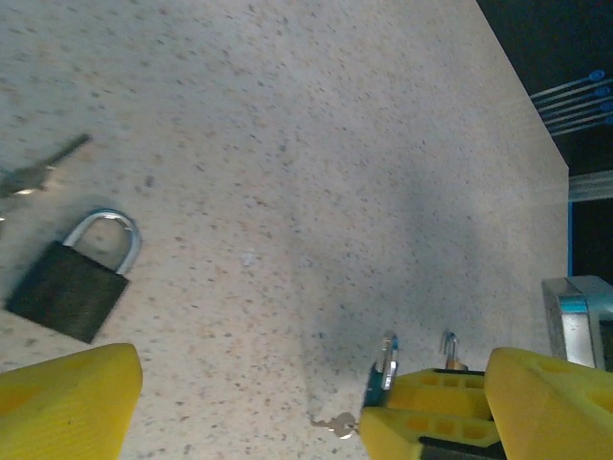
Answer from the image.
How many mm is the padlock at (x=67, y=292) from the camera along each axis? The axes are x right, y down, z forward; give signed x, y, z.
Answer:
-87, 23, 135
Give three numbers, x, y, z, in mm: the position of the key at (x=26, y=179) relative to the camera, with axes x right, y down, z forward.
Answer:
-104, -19, 137
